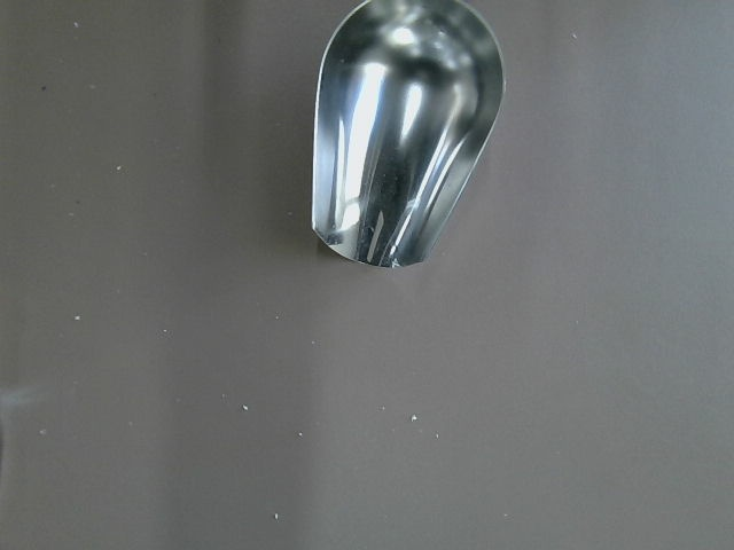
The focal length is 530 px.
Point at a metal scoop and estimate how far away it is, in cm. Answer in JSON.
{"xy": [404, 139], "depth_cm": 29.3}
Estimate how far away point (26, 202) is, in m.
0.33
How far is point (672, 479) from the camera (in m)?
0.32
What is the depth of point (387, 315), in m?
0.32
